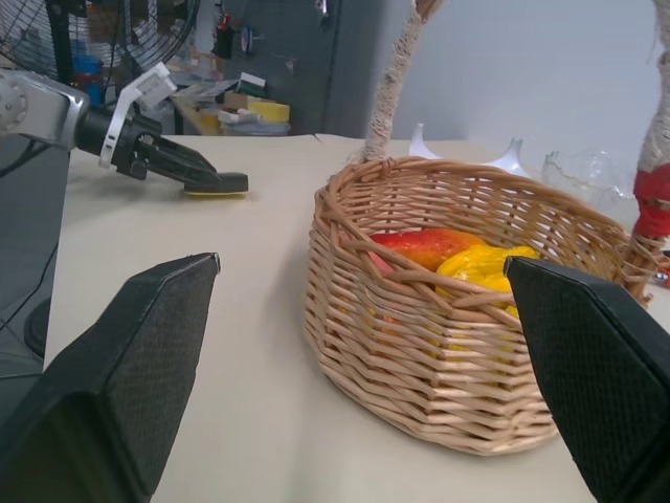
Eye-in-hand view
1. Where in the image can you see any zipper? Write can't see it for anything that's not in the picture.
can't see it
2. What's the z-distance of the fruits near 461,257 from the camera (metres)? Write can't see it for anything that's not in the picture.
0.291
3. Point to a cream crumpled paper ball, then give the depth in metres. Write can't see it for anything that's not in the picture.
can't see it
